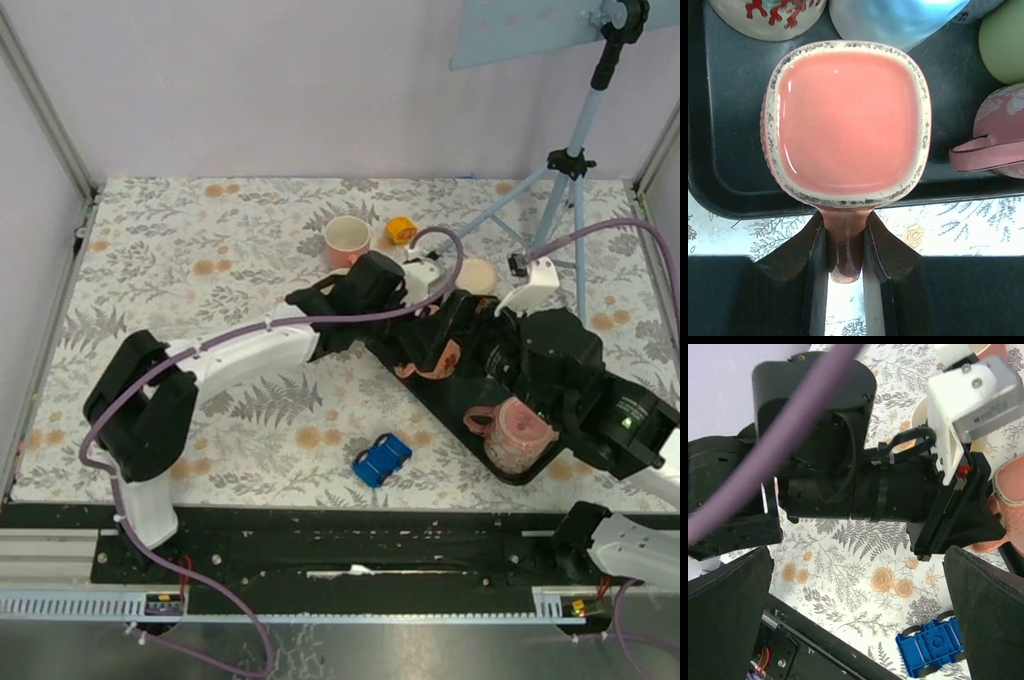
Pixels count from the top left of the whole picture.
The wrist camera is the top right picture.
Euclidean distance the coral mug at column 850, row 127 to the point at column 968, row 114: 8.7 inches
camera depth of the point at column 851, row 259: 4.7 inches
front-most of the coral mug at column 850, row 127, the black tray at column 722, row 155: the coral mug
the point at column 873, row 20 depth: 7.7 inches
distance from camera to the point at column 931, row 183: 10.6 inches
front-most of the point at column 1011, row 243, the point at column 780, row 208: the point at column 780, row 208
